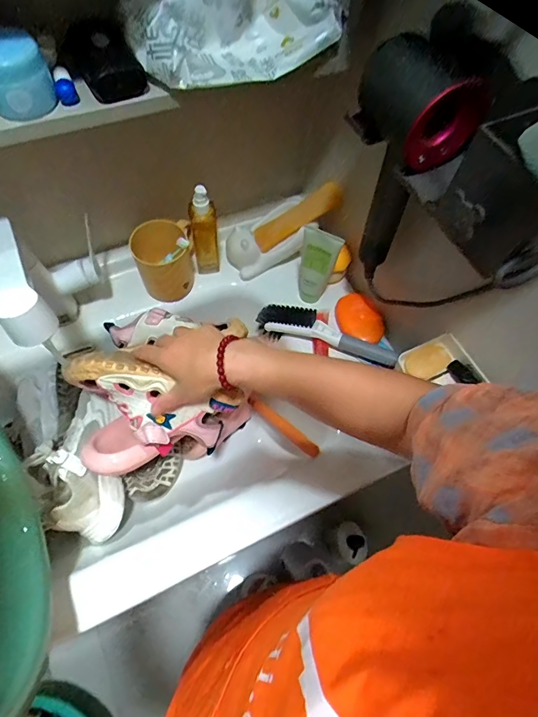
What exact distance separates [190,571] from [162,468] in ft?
0.553

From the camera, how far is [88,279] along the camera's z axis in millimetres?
586

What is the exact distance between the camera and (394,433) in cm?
40.0

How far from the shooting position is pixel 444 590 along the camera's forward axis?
0.221m

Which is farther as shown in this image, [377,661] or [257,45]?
[257,45]

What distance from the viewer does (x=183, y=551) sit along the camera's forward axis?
20.89 inches

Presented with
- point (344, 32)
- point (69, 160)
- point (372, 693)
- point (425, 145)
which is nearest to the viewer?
point (372, 693)

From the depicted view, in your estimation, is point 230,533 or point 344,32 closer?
point 344,32

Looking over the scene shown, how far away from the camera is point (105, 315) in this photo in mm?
662

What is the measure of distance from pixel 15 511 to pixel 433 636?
1.533ft

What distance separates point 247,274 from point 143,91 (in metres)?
0.311

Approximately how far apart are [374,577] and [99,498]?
0.427 m

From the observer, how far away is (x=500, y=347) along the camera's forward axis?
452mm

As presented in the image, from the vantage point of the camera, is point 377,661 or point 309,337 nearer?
point 377,661

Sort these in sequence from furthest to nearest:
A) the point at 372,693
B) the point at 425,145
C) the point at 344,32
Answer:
the point at 344,32, the point at 425,145, the point at 372,693

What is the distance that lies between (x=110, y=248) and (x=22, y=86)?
0.331 m

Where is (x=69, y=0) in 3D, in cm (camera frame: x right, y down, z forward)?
(-17.5, -31.5, 35.8)

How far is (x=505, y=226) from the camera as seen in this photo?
11.59 inches

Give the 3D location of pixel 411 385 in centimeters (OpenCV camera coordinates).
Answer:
(13.9, 2.6, 39.6)

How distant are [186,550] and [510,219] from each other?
0.509 meters

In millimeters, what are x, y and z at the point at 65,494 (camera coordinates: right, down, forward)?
(-279, 187, 558)

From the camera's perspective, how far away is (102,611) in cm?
47.6

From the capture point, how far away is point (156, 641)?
1.140 m
